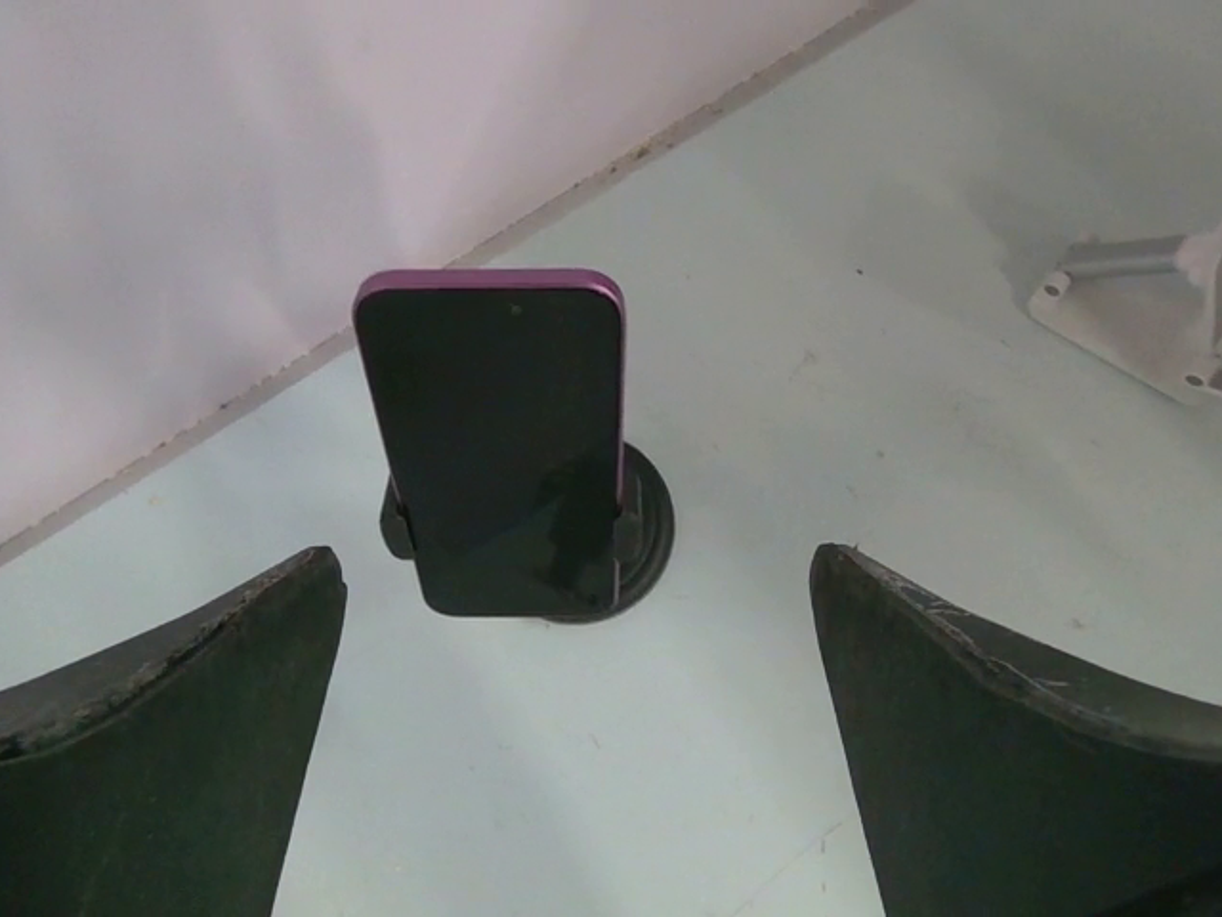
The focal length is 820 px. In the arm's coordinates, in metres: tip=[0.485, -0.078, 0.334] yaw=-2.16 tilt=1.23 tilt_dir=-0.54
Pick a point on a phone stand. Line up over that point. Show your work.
Phone stand: at (632, 533)
Where the gripper would land: (652, 687)
Gap right in the image ≈ 0.004 m
Gap up in the image ≈ 0.035 m
Image right, in the arm's axes = (cos(yaw), sin(yaw)) = (cos(-2.16), sin(-2.16)) = (-0.556, -0.831)
Image up, in the arm's axes = (-sin(yaw), cos(yaw)) = (0.831, -0.556)
Move = gap right × image right + gap up × image up = 0.004 × (-0.556, -0.831) + 0.035 × (0.831, -0.556) = (0.027, -0.023) m
New position = tip + move = (0.485, -0.078) + (0.027, -0.023) = (0.512, -0.101) m
Length of the move = √(0.027² + (-0.023)²) = 0.035 m
Lined up to begin with (within 0.02 m)? 0.035 ≥ 0.02, so no
